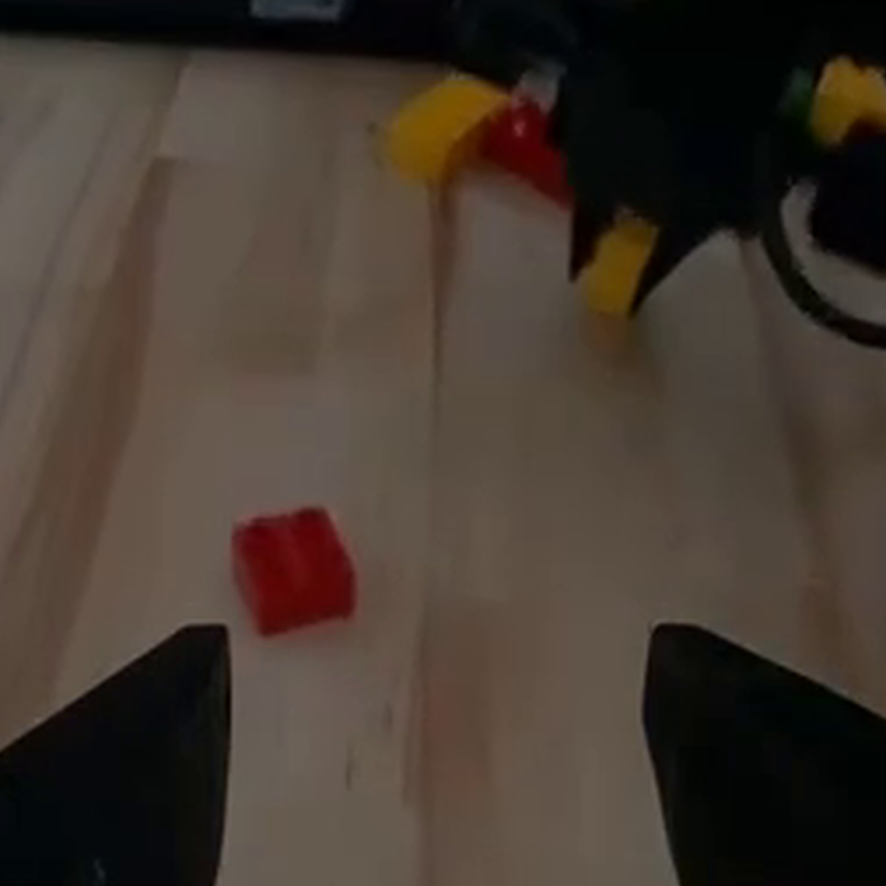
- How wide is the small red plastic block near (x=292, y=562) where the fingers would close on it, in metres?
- approx. 0.034 metres
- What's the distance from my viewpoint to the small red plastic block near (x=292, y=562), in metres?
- approx. 0.356 metres
